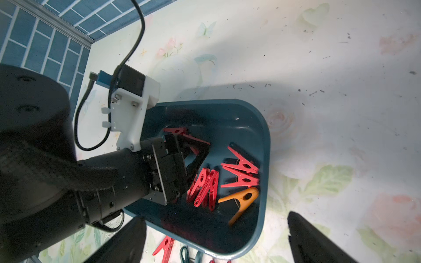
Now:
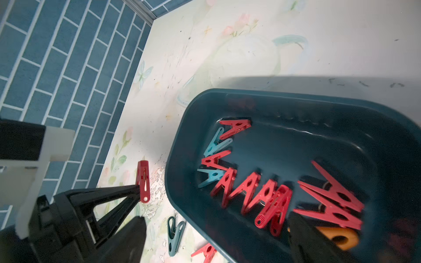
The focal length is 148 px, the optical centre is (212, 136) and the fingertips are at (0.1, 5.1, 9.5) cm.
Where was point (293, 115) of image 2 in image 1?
[213, 116]
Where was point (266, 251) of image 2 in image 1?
[208, 225]
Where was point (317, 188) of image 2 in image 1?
[233, 165]
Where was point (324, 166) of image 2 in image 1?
[235, 148]
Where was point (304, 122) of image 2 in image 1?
[220, 119]
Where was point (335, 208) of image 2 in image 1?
[243, 175]
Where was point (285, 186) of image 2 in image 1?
[213, 170]
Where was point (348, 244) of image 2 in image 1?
[252, 197]
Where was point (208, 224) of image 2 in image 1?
[164, 221]
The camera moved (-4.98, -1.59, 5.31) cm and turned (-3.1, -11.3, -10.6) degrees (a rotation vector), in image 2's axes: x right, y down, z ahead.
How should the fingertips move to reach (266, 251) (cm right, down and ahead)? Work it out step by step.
Same point in image 1: (208, 225)
Lens distortion: small
Corrected for the turn = (208, 225) rotated by (3.1, 11.3, 10.6) degrees = (222, 215)
Parallax in x = 222 - 266 = -44 px
Pixels from centre = 222 - 212 = 10 px
Depth = (focal length * move right - pixels from centre * move ahead) / parallax = (148 * (-4.98) - 10 * 5.31) / (-44) = (-737.04 - 53.1) / (-44) = -790.14 / (-44) = 18.0 cm
Right of the camera ≈ 6.6 cm
Down from the camera ≈ 13.1 cm
From the fingertips = (right, down, depth) - fingertips = (6.6, 13.1, 18.0) - (0.1, 5.1, 9.5) = (6.5, 8.0, 8.5) cm
Between the fingers? no
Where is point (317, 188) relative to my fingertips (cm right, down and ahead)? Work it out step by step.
Same point in image 1: (233, 165)
Lens distortion: small
Corrected for the turn = (233, 165) rotated by (3.1, 11.3, 10.6) degrees = (258, 164)
Parallax in x = 258 - 317 = -59 px
Pixels from centre = 258 - 212 = 46 px
Depth = (focal length * move right - pixels from centre * move ahead) / parallax = (148 * (-4.98) - 46 * 5.31) / (-59) = (-737.04 - 244.26) / (-59) = -981.3 / (-59) = 16.6 cm
Right of the camera ≈ 11.8 cm
Down from the camera ≈ 5.4 cm
From the fingertips = (right, down, depth) - fingertips = (11.8, 5.4, 16.6) - (0.1, 5.1, 9.5) = (11.7, 0.3, 7.1) cm
Between the fingers? no
